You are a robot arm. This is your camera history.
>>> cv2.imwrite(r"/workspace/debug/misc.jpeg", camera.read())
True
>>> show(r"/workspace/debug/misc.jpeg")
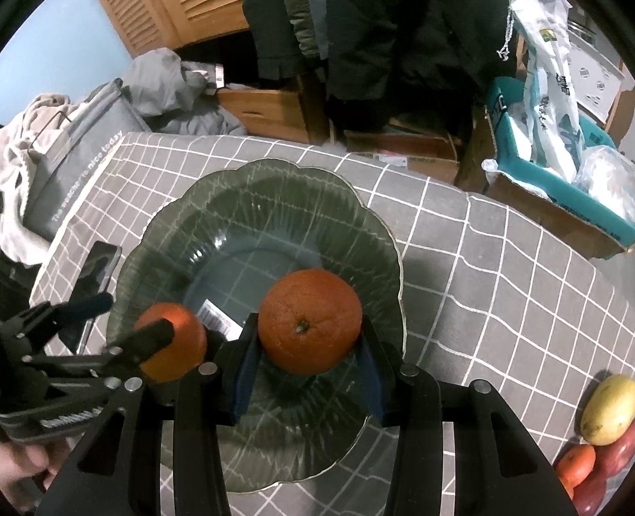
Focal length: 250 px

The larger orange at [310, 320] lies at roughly 9.0 cm from the camera.
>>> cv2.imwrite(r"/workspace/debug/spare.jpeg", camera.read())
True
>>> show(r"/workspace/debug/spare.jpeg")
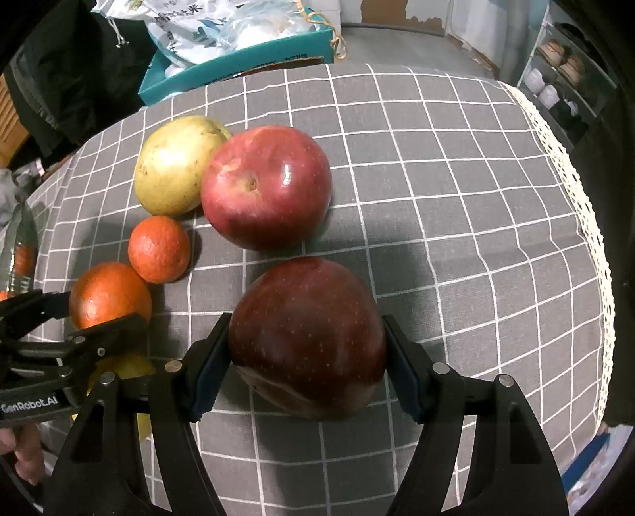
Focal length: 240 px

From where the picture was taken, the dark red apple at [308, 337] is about 7.3 cm away.
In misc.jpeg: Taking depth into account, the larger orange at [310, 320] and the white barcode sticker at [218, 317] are 14.3 cm apart.
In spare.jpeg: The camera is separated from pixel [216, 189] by 11.8 cm.
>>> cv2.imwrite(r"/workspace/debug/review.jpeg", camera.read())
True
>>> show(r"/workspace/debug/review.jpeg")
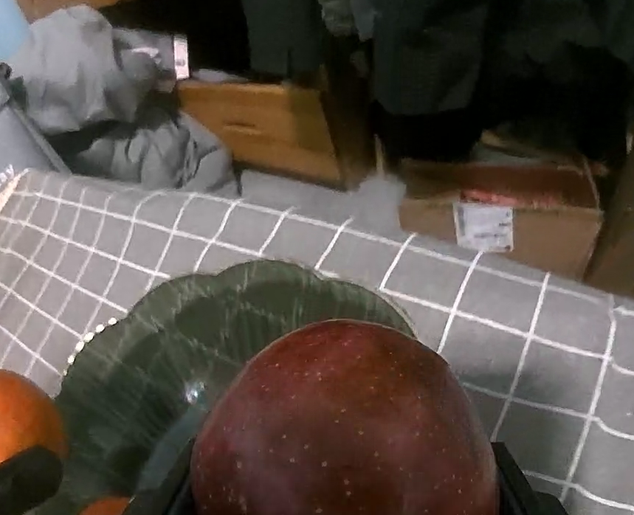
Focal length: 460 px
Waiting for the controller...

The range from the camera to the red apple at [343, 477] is 6.7 cm.
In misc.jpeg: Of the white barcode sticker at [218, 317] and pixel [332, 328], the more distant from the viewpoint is the white barcode sticker at [218, 317].
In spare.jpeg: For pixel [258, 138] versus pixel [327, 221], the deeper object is pixel [327, 221].
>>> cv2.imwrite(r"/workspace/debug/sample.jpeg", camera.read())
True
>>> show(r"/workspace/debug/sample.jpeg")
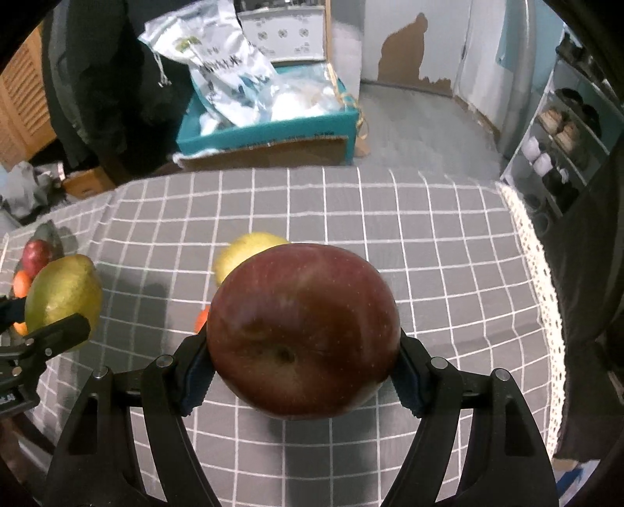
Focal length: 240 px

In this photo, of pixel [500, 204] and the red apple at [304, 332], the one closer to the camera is the red apple at [304, 332].
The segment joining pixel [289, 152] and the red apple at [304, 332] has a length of 42.8 cm.
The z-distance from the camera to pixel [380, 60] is 107.2 cm.
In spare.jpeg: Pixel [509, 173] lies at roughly 14.7 cm from the camera.
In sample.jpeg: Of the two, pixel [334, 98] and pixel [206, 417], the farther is pixel [334, 98].
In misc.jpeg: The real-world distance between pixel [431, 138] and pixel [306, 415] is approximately 62.1 cm.
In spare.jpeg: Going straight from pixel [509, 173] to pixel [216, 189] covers 22.6 cm.
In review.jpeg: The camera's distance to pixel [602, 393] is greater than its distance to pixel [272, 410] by 9.6 cm.
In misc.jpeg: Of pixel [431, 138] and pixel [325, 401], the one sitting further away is pixel [431, 138].
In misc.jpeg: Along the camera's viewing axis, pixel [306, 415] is 15.0 cm out.
